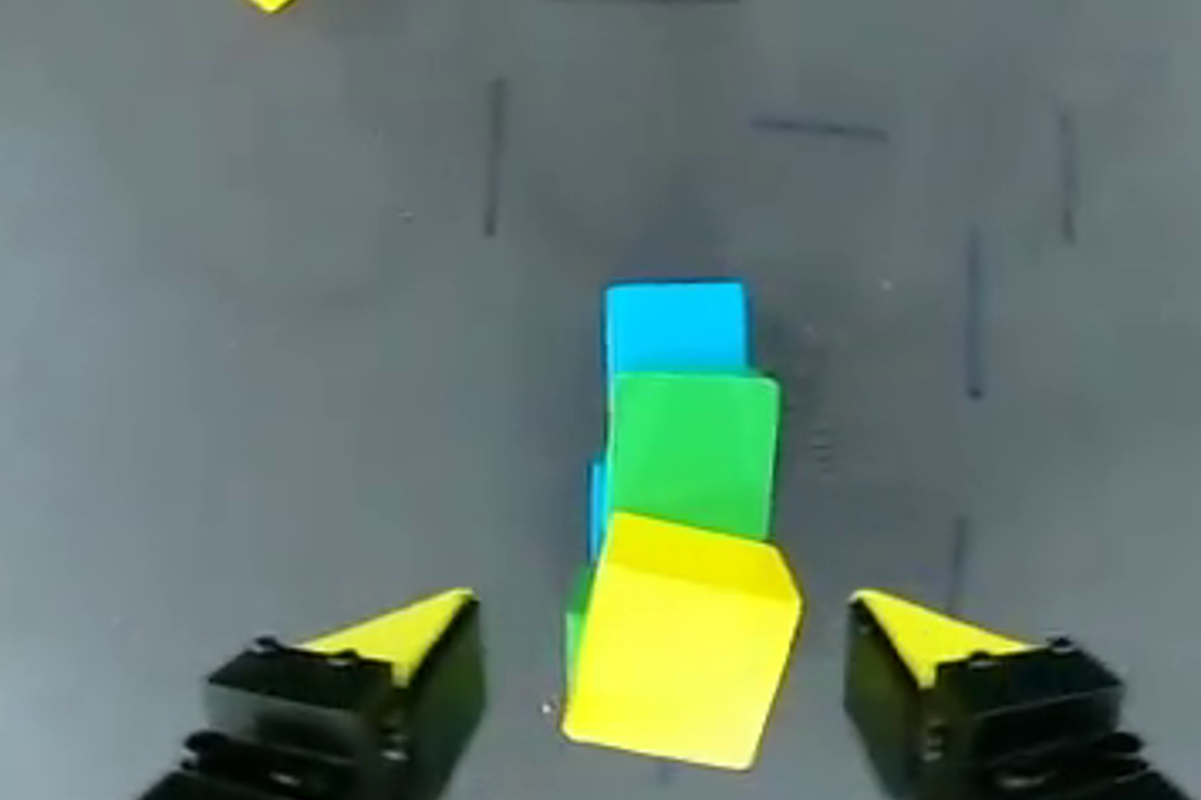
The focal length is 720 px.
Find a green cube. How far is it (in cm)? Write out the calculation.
Location: (693, 437)
Opposite edges: (608, 447), (773, 458)
Size in pixels = sqrt((773 - 608)^2 + (458 - 447)^2) = 165 px
True size: about 2.9 cm
Depth = focal length * true size / size in pixels = 720 * 2.9 / 165 = 12.7 cm
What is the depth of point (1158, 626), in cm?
19.0
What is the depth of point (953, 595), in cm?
18.7
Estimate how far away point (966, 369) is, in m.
0.185
